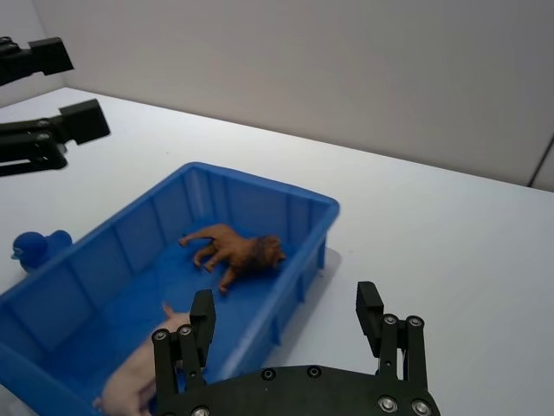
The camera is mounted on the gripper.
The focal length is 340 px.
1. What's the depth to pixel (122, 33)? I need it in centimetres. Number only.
64.4
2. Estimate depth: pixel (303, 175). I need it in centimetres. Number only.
48.2
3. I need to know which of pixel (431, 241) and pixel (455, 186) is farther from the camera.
pixel (455, 186)
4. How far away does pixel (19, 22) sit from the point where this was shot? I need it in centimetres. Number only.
71.2
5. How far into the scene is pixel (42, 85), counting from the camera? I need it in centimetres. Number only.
78.1
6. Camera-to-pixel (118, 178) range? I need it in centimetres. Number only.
49.1
